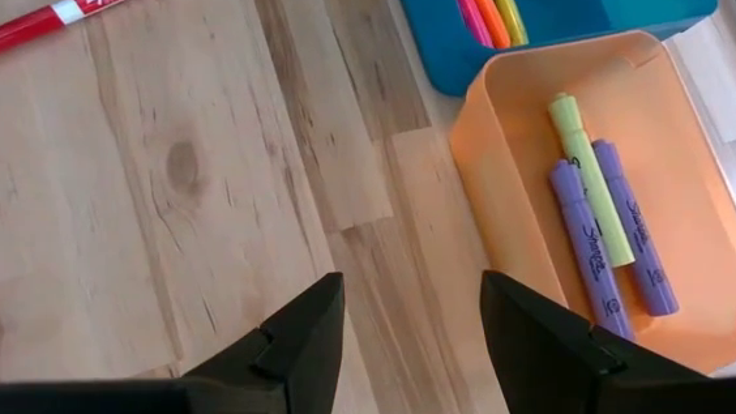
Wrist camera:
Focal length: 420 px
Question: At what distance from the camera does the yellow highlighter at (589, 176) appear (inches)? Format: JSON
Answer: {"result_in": 10.7}

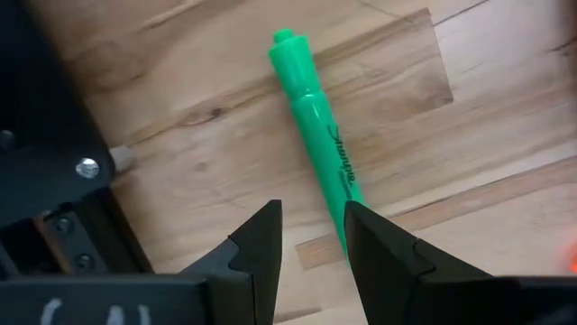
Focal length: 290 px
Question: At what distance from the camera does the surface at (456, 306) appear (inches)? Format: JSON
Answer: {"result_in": 1.8}

